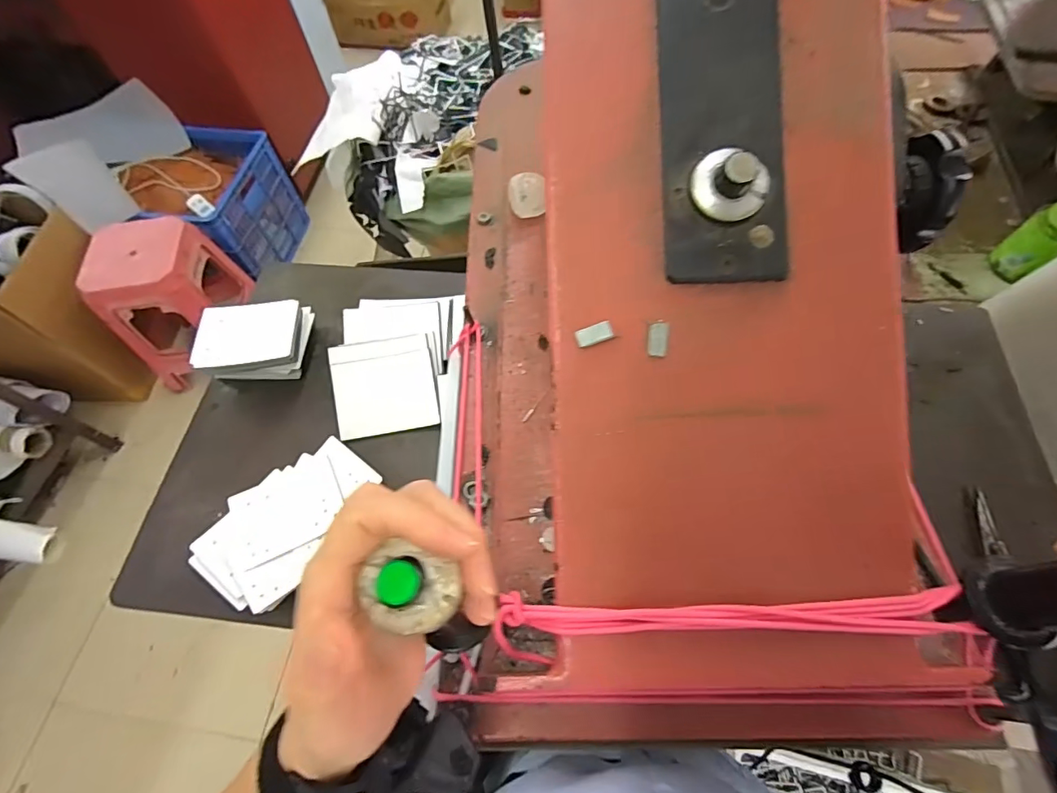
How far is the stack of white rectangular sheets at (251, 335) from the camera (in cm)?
52.4
